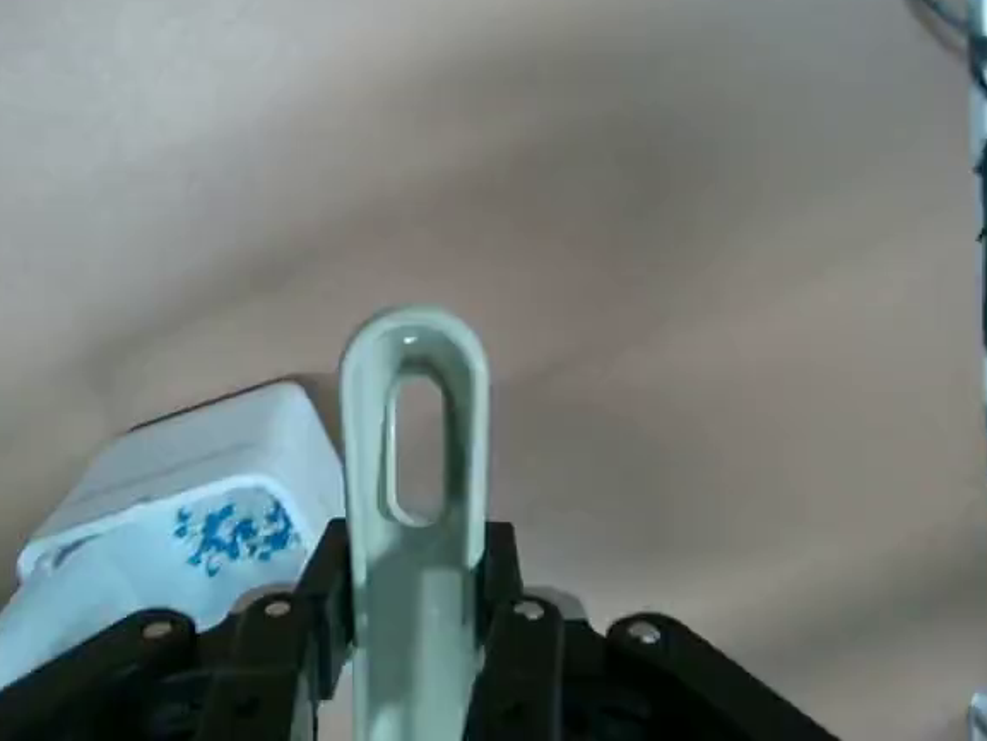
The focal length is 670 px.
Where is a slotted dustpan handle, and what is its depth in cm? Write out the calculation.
Position in the image: (414, 664)
Edge pixels: (348, 523), (483, 523)
Span in pixels = 483 - 348 = 135 px
Physical span ~ 2.8 cm
Distance from the camera = focal length * physical span / span in pixels = 670 * 2.8 / 135 = 13.9 cm
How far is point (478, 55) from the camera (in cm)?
37.2
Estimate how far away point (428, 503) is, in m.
0.484
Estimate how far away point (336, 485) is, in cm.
41.9
